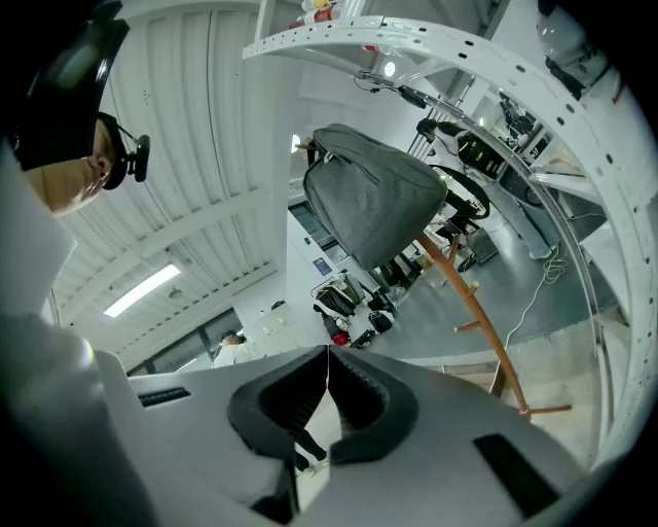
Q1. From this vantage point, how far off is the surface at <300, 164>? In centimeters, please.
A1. 360.0 cm

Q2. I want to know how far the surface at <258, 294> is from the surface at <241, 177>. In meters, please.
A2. 2.394 m

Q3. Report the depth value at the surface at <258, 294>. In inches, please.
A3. 126.1 in

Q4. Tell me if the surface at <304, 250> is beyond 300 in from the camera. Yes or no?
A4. no

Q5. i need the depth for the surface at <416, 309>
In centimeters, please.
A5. 276.7 cm

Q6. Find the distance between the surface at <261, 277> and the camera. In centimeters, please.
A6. 336.4 cm

